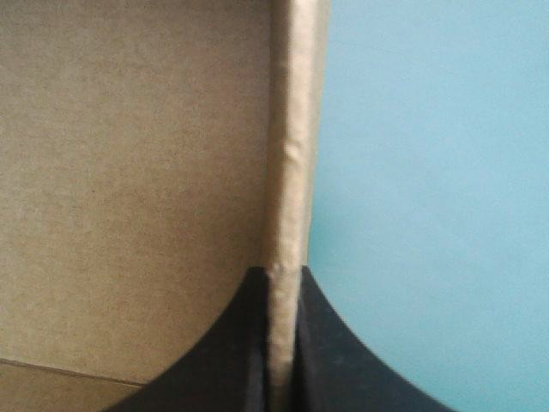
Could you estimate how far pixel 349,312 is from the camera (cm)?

The distance between the lens and pixel 349,312 is 24.3 cm.

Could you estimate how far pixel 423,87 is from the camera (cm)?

The distance between the lens and pixel 423,87 is 23.9 cm.

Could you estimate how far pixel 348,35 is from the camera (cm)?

The distance between the lens and pixel 348,35 is 23.8 cm.

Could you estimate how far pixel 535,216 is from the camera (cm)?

The distance between the lens and pixel 535,216 is 24.3 cm.

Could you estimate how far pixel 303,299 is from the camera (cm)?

The distance between the lens and pixel 303,299 is 9.8 cm.

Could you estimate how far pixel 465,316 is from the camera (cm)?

The distance between the lens and pixel 465,316 is 24.4 cm.

